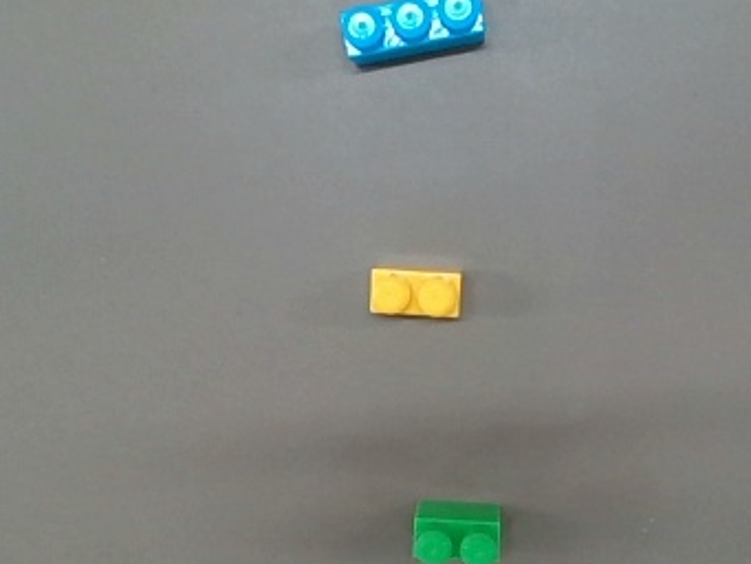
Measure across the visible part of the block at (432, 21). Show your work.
True span ≈ 9.3 cm
Edges: (343, 40), (481, 12)
Span in pixels = √((481 - 343)² + (40 - 12)²) = 141 px
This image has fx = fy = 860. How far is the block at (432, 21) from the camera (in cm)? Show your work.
Distance from the camera = focal length · true span / span in pixels = 860 · 9.3 / 141 = 56.7 cm
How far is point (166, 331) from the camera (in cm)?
64.3
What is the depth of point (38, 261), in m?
0.638
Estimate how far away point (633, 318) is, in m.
0.628
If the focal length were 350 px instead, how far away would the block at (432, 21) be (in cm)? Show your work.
Distance from the camera = focal length · true span / span in pixels = 350 · 9.3 / 141 = 23.1 cm
